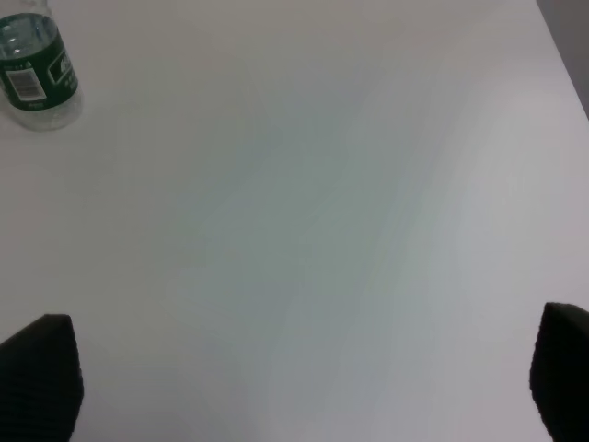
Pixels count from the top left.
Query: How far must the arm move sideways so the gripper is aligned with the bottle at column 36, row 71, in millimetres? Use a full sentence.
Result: Centering the tool tip on the bottle at column 36, row 71 calls for a sideways translation of 166 millimetres to the left.
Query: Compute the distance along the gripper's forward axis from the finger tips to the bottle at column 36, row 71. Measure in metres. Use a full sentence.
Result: The axial distance from the jaws to the bottle at column 36, row 71 is 0.289 metres.
